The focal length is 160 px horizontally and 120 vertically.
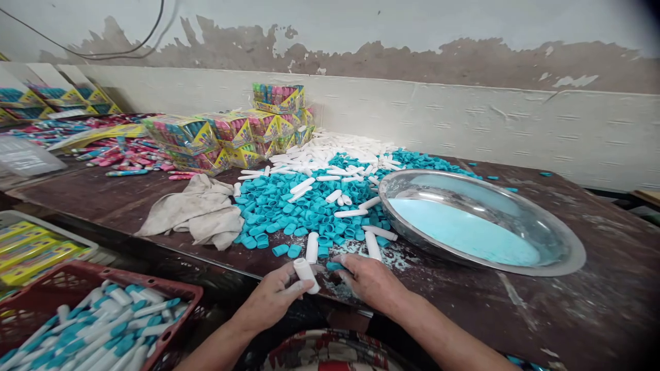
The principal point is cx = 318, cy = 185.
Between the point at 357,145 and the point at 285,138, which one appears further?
the point at 357,145

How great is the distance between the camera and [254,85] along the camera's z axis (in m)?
0.603

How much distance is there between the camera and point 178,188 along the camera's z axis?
0.525 meters

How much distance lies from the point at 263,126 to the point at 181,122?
230 mm

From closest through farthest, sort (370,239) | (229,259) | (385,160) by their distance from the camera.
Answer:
1. (229,259)
2. (370,239)
3. (385,160)

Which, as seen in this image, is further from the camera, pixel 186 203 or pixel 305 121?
pixel 305 121

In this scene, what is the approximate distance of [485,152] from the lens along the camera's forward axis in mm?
832

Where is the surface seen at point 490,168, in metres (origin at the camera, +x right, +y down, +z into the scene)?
(0.852, -0.114, 0.802)

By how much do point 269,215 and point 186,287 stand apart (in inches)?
14.64

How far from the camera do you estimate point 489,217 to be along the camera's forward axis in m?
0.423

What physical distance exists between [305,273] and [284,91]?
2.329 feet

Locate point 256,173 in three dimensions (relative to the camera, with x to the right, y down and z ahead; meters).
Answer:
(-0.229, -0.062, 0.591)

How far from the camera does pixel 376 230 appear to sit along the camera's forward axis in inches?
15.45

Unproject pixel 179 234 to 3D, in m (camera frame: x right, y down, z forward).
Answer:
(-0.322, 0.149, 0.372)

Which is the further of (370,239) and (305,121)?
(305,121)

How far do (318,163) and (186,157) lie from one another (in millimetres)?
456

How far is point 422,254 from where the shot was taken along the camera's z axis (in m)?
0.359

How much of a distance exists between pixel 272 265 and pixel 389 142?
93.7cm

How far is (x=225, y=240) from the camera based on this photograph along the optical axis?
0.337 m

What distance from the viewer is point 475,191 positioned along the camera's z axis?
46.1 cm

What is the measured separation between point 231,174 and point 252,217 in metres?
0.303

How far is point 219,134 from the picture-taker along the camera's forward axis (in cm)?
53.4

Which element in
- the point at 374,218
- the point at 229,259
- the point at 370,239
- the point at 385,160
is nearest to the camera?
the point at 229,259
